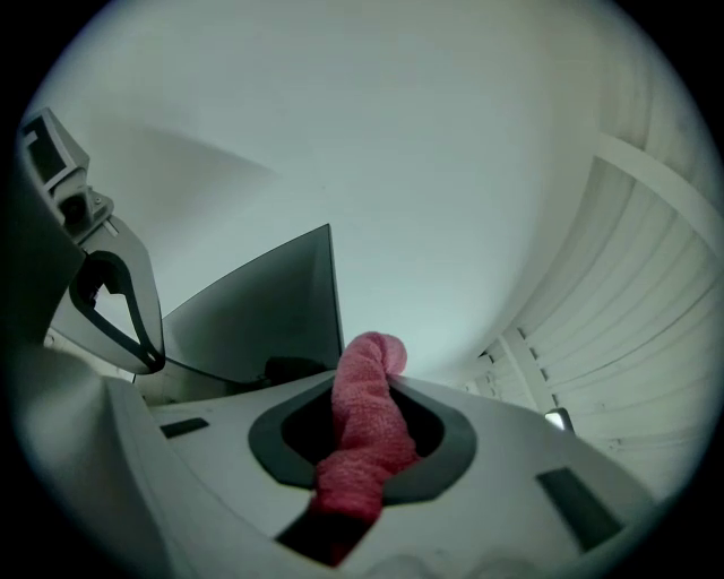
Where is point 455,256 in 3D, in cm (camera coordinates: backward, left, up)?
(-57.2, -33.5, 12.1)

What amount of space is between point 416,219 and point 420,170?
0.440ft

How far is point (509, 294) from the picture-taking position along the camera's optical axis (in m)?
0.888

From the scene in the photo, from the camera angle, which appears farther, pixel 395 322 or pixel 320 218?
pixel 395 322

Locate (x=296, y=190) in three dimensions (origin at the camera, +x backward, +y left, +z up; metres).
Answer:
(-0.337, 0.148, 0.221)

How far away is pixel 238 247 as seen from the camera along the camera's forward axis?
40.8 centimetres

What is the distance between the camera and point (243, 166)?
270 millimetres

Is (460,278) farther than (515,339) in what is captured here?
No

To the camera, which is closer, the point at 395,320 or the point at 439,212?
the point at 439,212

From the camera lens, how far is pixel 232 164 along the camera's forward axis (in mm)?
259

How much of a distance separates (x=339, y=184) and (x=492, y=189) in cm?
44.0

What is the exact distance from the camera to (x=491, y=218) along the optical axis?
1.533 feet

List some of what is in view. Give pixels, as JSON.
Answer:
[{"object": "rolled pink terry cloth", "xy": [365, 406]}]

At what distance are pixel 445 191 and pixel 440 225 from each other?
0.343ft

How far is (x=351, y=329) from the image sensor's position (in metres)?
0.821

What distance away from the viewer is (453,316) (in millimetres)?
924

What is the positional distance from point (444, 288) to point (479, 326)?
29.05 inches

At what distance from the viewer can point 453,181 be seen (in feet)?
1.214
